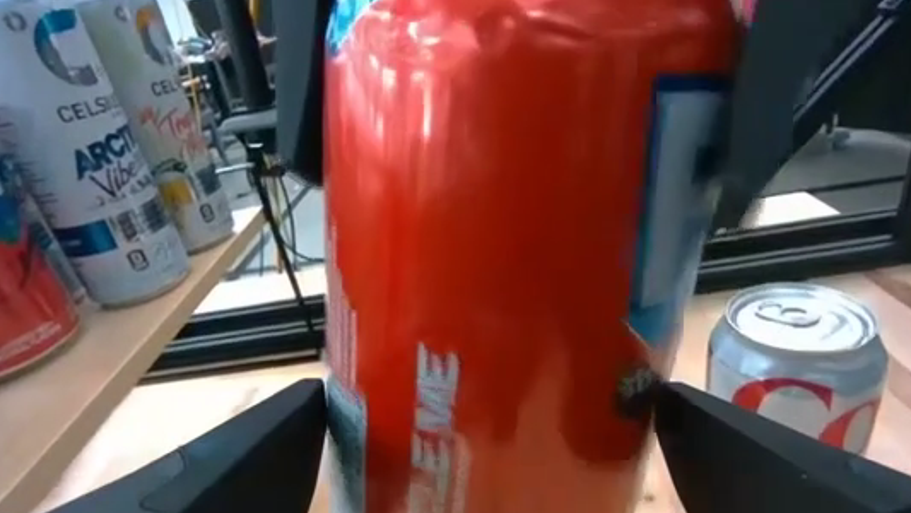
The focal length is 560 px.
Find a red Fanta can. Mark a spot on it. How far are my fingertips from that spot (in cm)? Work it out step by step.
Where the fingertips would meet: at (493, 404), depth ≈ 11.0 cm
Red Fanta can: at (527, 106), depth ≈ 6.5 cm
Forward = object depth − fingertip depth = 6.5 − 11.0 = -4.5 cm
Right of the fingertips ≈ 0.0 cm
Down from the fingertips ≈ -4.3 cm
Total distance = √(forward² + right² + down²) = √((-4.5)² + 0.0² + (-4.3)²) = 6.2 cm
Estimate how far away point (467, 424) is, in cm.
8.2
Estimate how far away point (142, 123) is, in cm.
30.5
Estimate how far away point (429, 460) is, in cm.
8.6
